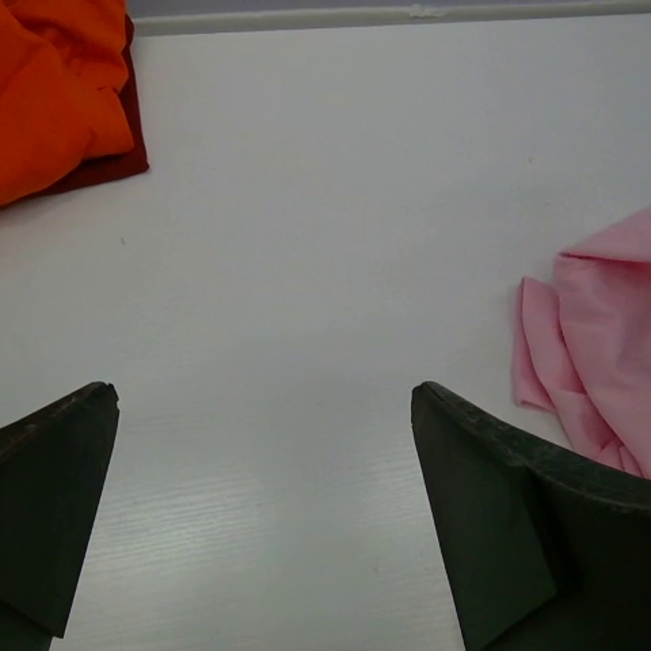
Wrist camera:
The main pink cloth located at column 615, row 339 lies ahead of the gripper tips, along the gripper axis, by 14.4cm.
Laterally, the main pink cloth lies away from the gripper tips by 23.5cm right.
